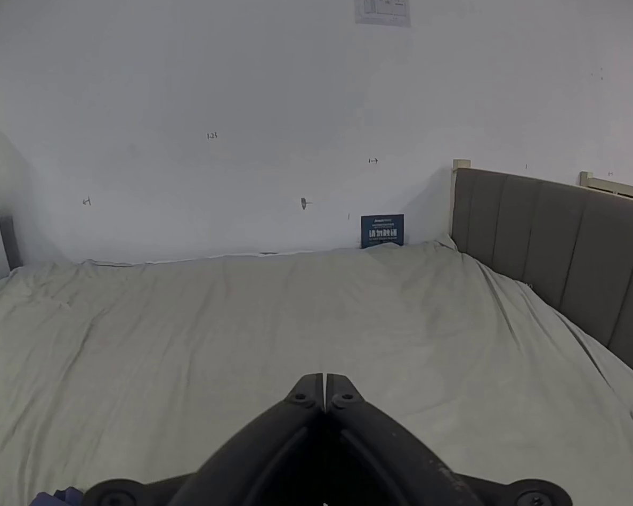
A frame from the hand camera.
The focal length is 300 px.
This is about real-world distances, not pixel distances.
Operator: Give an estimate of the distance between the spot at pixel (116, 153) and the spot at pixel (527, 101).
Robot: 183.1 cm.
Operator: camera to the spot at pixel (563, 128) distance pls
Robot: 108.3 cm.
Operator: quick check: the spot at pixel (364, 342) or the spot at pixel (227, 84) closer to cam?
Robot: The spot at pixel (364, 342).
